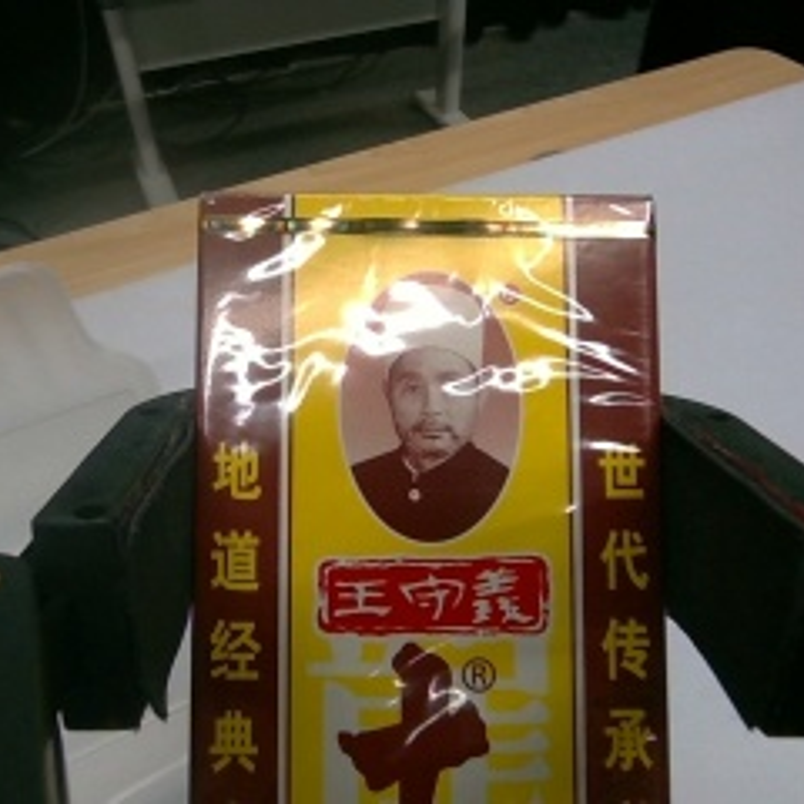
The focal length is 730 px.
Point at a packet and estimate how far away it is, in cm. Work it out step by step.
Location: (427, 638)
Edge pixels: (199, 499), (654, 499)
Span in pixels = 654 - 199 = 455 px
Actual span ≈ 5.5 cm
Depth = focal length × actual span / span in pixels = 730 × 5.5 / 455 = 8.8 cm
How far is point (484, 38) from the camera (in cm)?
190.5
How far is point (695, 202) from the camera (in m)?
0.396
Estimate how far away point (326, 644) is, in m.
0.085
